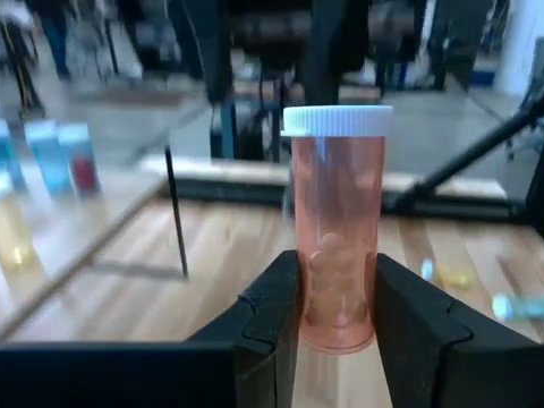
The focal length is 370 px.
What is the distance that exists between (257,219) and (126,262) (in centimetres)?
20.8

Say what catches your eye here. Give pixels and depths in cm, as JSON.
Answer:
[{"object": "pink medicine bottle", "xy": [337, 194], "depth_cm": 9.1}]

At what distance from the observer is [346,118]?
0.279 ft

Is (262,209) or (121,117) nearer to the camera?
(262,209)

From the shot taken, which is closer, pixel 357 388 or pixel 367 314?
pixel 367 314

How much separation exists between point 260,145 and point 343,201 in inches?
96.34

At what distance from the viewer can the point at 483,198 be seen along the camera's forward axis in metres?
0.61

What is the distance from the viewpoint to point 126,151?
10.353ft

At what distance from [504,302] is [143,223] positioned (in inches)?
20.93

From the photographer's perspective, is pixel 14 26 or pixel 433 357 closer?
pixel 433 357

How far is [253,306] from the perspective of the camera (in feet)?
0.23

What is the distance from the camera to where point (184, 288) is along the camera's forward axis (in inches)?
18.58

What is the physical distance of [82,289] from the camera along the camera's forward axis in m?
0.48

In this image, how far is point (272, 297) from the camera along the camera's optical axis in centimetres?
7.5

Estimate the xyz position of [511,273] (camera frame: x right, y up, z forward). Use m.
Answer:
(0.327, -0.095, 0.468)

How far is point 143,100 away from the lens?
4.54 meters

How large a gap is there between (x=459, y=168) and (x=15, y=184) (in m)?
0.57

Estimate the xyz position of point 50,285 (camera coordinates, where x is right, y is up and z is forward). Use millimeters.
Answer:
(-151, -56, 264)
